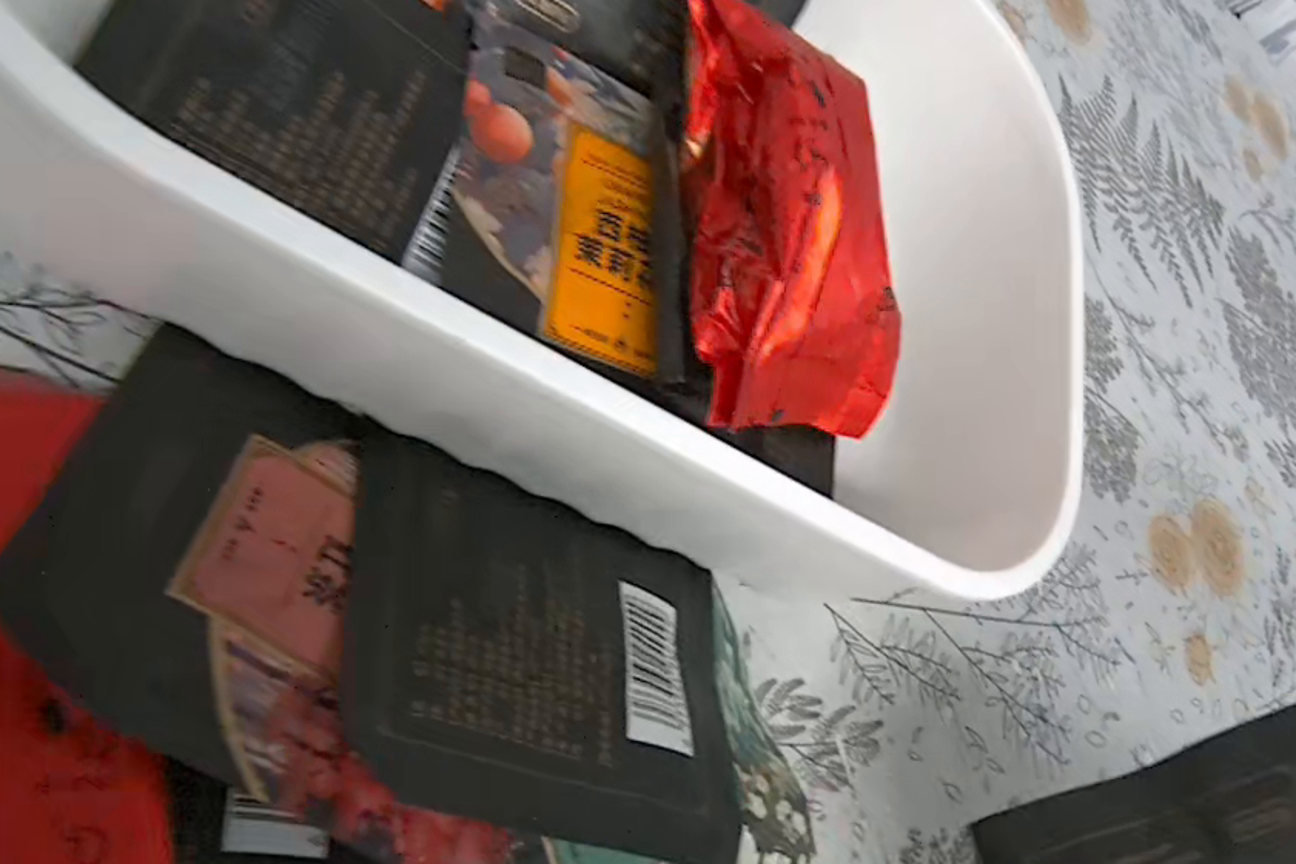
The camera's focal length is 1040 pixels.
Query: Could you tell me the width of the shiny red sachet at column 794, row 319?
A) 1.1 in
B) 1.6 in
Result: B) 1.6 in
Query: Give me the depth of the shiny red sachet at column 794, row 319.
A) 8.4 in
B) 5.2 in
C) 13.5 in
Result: A) 8.4 in
